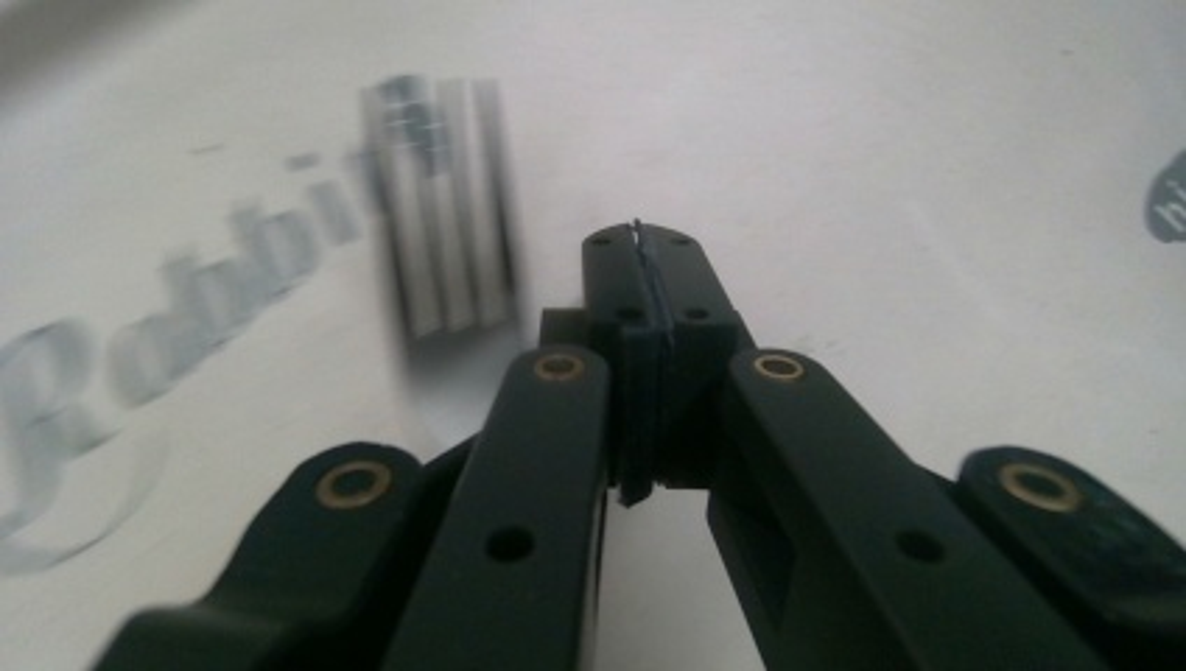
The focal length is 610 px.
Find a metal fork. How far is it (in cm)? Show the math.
Location: (443, 180)
Endpoints: (392, 265), (512, 251)
Size in pixels = sqrt((512 - 392)^2 + (265 - 251)^2) = 121 px
True size: about 2.2 cm
Depth = focal length * true size / size in pixels = 610 * 2.2 / 121 = 11.1 cm
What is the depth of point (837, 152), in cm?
13.3
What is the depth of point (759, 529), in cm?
7.6
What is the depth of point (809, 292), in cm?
12.8
